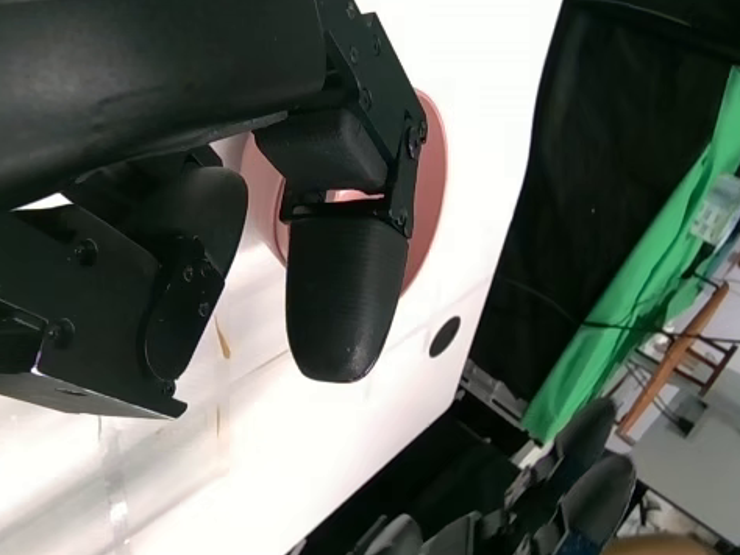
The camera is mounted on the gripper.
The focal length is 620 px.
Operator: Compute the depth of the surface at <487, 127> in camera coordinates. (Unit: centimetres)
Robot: 55.8 cm
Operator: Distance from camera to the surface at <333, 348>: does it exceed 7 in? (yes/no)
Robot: no
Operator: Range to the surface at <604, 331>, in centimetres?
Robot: 104.9 cm
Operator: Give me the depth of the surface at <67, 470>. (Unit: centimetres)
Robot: 37.2 cm
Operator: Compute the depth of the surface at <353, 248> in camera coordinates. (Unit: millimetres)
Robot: 126 mm
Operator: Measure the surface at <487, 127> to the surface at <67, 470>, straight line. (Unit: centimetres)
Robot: 42.9 cm
